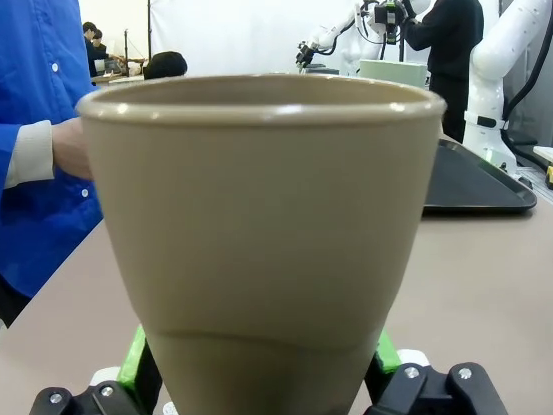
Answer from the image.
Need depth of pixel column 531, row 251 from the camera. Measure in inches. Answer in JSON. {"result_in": 12.2}
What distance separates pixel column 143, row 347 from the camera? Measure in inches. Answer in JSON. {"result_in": 4.4}
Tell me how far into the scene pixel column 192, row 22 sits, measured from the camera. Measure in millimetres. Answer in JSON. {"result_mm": 2586}
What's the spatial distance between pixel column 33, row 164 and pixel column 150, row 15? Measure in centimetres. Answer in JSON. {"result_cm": 267.0}
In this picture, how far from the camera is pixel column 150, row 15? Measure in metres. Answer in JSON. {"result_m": 2.504}
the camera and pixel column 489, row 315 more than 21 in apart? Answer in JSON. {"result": false}
